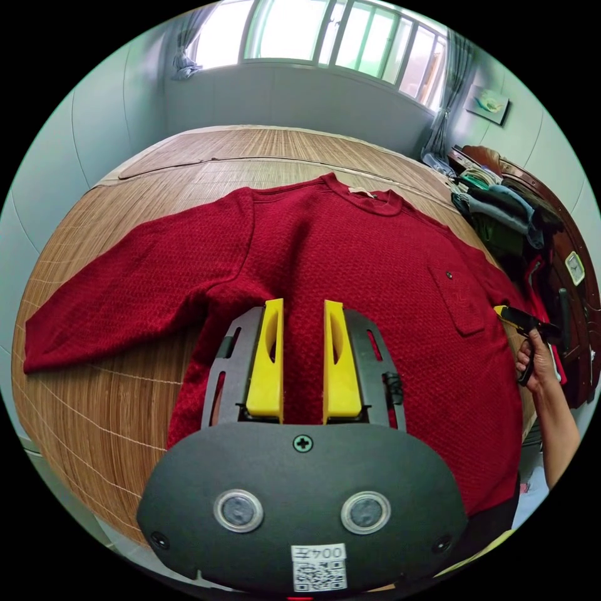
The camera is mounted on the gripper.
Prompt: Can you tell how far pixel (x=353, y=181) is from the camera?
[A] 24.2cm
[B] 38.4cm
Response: [B]

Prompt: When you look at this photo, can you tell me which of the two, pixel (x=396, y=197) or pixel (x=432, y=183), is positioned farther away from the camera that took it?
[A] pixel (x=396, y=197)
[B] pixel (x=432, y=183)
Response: [B]

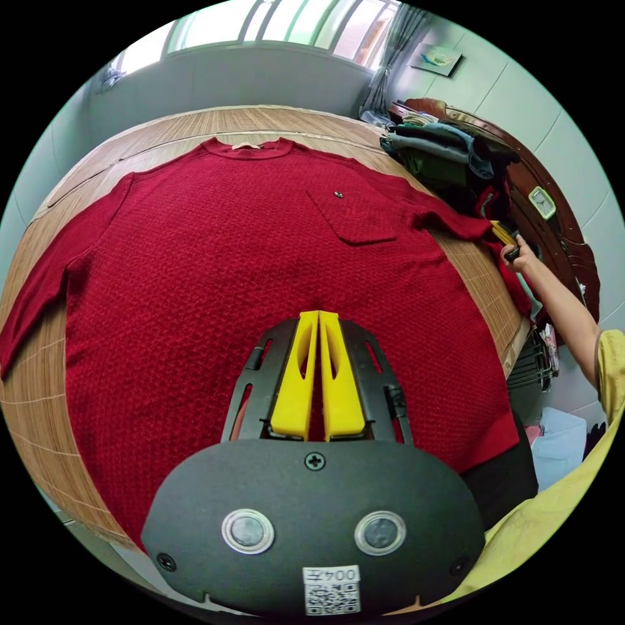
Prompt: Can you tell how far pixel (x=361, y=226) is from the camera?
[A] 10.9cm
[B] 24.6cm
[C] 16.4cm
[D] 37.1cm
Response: [B]

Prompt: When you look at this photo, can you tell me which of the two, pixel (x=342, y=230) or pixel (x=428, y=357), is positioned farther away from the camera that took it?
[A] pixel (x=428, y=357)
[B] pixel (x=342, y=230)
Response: [B]

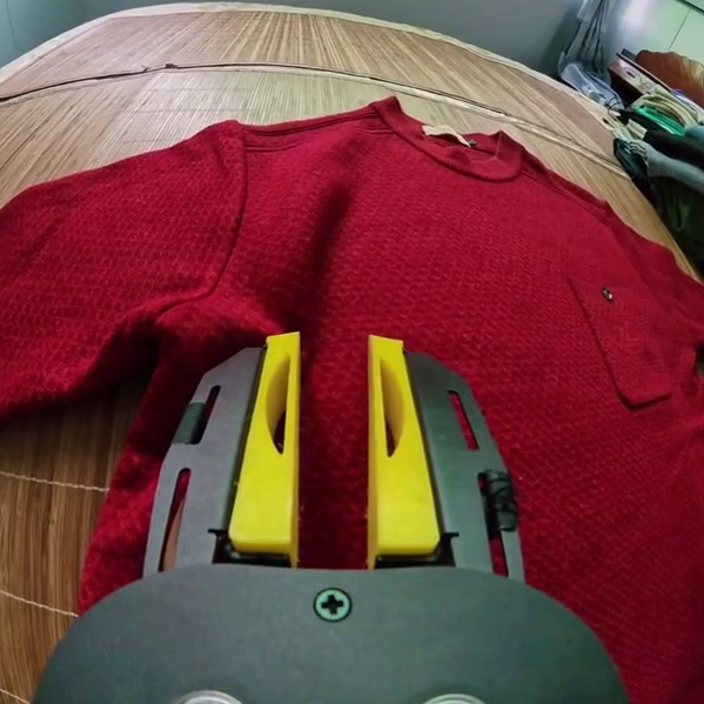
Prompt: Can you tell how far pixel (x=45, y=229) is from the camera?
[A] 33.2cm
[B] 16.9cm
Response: [B]

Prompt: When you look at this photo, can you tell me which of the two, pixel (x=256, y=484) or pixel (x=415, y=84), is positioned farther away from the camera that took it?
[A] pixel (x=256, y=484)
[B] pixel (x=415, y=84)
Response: [B]

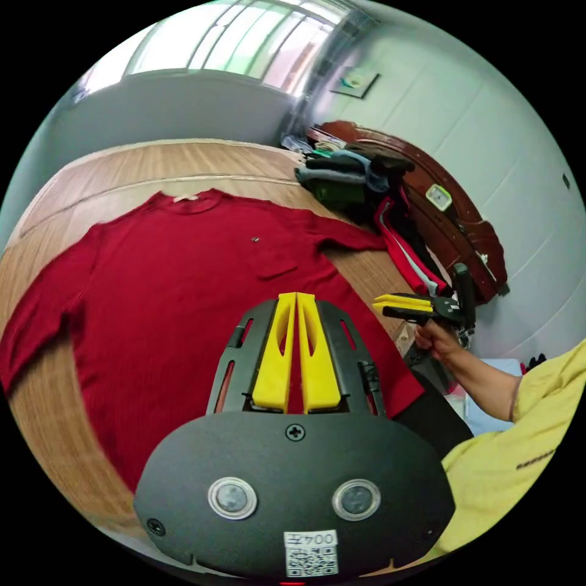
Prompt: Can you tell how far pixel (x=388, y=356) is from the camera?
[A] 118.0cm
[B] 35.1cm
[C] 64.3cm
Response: [B]

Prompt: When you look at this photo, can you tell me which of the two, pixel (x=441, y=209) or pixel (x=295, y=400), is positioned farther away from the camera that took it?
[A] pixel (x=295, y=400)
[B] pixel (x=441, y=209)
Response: [B]

